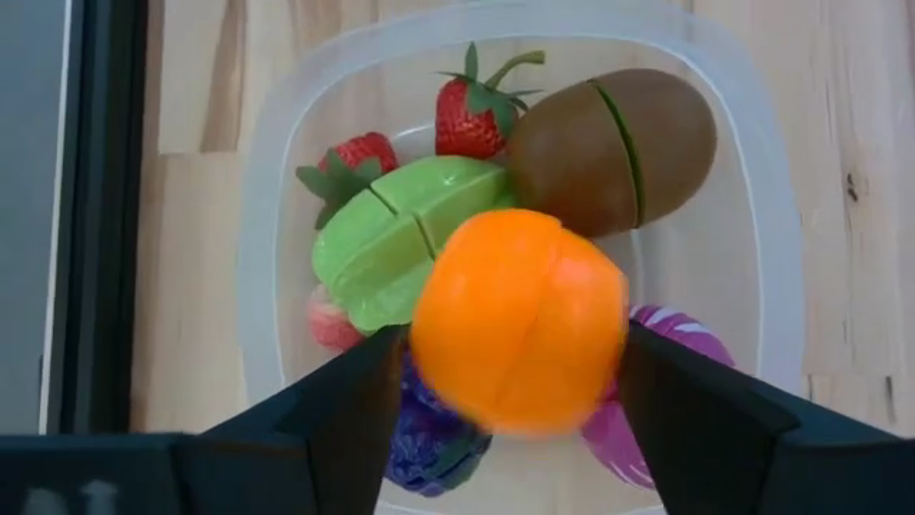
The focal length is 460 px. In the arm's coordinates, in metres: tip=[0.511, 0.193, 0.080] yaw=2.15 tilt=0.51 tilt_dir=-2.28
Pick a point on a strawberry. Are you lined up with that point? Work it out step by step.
Strawberry: at (360, 159)
Spot straight below the gripper: (504, 343)
Offset right in the picture ≈ -0.054 m
Offset up in the picture ≈ 0.064 m
Picture right, in the arm's axes = (cos(yaw), sin(yaw)) = (cos(2.15), sin(2.15)) = (-0.547, 0.837)
Picture up, in the arm's axes = (-sin(yaw), cos(yaw)) = (-0.837, -0.547)
Move = offset right × picture right + offset up × picture up = -0.054 × (-0.547, 0.837) + 0.064 × (-0.837, -0.547) = (-0.024, -0.080) m
Target = tip + move = (0.511, 0.193) + (-0.024, -0.080) = (0.487, 0.113) m
Length of the move = √((-0.024)² + (-0.080)²) = 0.084 m
Lined up (within 0.02 m)? 0.084 ≥ 0.02, so no
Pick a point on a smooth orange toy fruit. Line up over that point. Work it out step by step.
Smooth orange toy fruit: at (519, 315)
Spot straight below the gripper: (504, 343)
Offset right in the picture ≈ 0.004 m
Offset up in the picture ≈ 0.007 m
Picture right, in the arm's axes = (cos(yaw), sin(yaw)) = (cos(2.15), sin(2.15)) = (-0.547, 0.837)
Picture up, in the arm's axes = (-sin(yaw), cos(yaw)) = (-0.837, -0.547)
Move = offset right × picture right + offset up × picture up = 0.004 × (-0.547, 0.837) + 0.007 × (-0.837, -0.547) = (-0.008, 0.000) m
Target = tip + move = (0.511, 0.193) + (-0.008, 0.000) = (0.503, 0.193) m
Length of the move = √((-0.008)² + 0.000²) = 0.008 m
Lined up before moving (within 0.02 m)? 0.008 < 0.02, so yes
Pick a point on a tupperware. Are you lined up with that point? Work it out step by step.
Tupperware: at (709, 262)
Spot straight below the gripper: (504, 343)
Offset right in the picture ≈ 0.074 m
Offset up in the picture ≈ 0.029 m
Picture right, in the arm's axes = (cos(yaw), sin(yaw)) = (cos(2.15), sin(2.15)) = (-0.547, 0.837)
Picture up, in the arm's axes = (-sin(yaw), cos(yaw)) = (-0.837, -0.547)
Move = offset right × picture right + offset up × picture up = 0.074 × (-0.547, 0.837) + 0.029 × (-0.837, -0.547) = (-0.065, 0.046) m
Target = tip + move = (0.511, 0.193) + (-0.065, 0.046) = (0.446, 0.239) m
Length of the move = √((-0.065)² + 0.046²) = 0.080 m
Lined up (within 0.02 m)? 0.080 ≥ 0.02, so no
